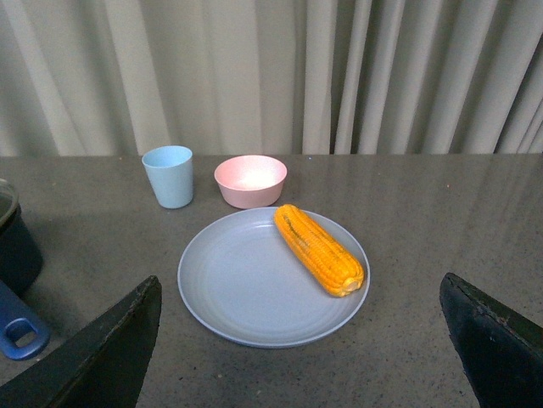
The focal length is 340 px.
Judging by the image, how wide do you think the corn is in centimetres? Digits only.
4.7
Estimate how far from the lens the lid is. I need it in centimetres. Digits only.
42.2
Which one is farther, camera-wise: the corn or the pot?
corn
